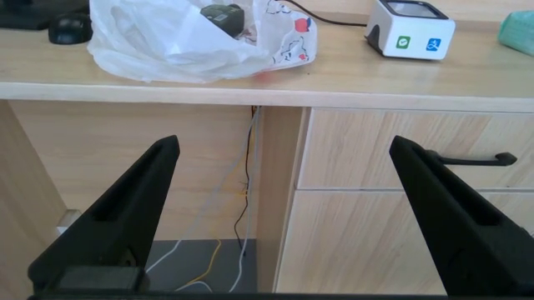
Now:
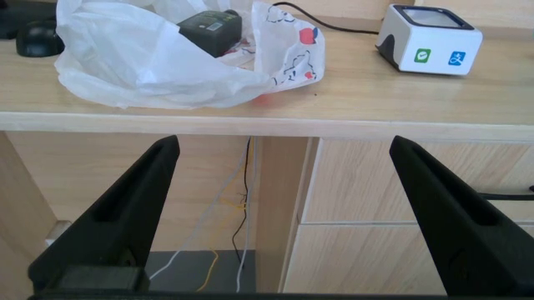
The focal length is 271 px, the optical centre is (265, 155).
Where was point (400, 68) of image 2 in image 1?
[384, 54]
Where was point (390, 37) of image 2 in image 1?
[376, 27]
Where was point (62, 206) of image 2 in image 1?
[73, 195]
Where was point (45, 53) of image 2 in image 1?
[73, 41]
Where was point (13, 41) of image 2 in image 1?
[45, 31]
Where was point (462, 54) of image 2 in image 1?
[438, 41]
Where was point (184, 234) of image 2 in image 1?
[188, 223]
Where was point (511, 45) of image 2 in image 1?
[488, 36]
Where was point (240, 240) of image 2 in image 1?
[242, 228]
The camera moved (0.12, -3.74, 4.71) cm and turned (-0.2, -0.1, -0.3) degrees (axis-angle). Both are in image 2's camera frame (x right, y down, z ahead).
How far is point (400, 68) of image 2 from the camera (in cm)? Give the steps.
In image 1: (384, 54)
Lens distortion: small
With the camera's turn undone = (384, 54) rotated by (0.2, 0.1, 0.3) degrees = (385, 53)
Shift in x = 385 − 400 = -15 px
Pixels from centre = 385 − 265 = 120 px
Depth = (focal length × move right − pixels from centre × move ahead) ÷ shift = (271 × 0.12 − 120 × 4.71) ÷ (-15) = (32.52 − 565.2) ÷ (-15) = -532.68 ÷ (-15) = 35.5 cm
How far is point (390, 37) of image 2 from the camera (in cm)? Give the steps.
In image 1: (376, 27)
Lens distortion: small
With the camera's turn undone = (376, 27) rotated by (0.2, 0.1, 0.3) degrees = (377, 26)
Shift in x = 377 − 390 = -13 px
Pixels from centre = 377 − 265 = 112 px
Depth = (focal length × move right − pixels from centre × move ahead) ÷ shift = (271 × 0.12 − 112 × 4.71) ÷ (-13) = (32.52 − 527.52) ÷ (-13) = -495 ÷ (-13) = 38.1 cm
